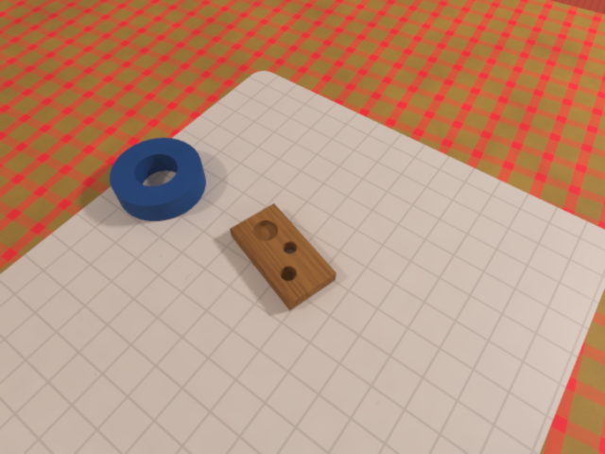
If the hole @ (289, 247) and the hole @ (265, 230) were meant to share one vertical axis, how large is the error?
Approx. 2.2 centimetres.
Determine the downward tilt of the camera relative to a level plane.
Approx. 55 deg.
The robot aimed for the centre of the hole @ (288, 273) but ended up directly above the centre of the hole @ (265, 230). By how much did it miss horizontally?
Approx. 3.8 centimetres.
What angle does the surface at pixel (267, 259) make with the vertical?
Approx. 90 deg.
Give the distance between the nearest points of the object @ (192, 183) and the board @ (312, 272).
Approx. 4.1 centimetres.
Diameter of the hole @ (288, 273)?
Approx. 1.1 centimetres.
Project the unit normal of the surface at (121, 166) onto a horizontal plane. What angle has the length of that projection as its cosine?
Approx. 90 deg.
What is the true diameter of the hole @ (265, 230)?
Approx. 1.7 centimetres.
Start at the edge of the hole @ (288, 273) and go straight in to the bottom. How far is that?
Approx. 0.9 centimetres.
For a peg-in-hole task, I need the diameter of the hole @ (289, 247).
Approx. 1.0 centimetres.
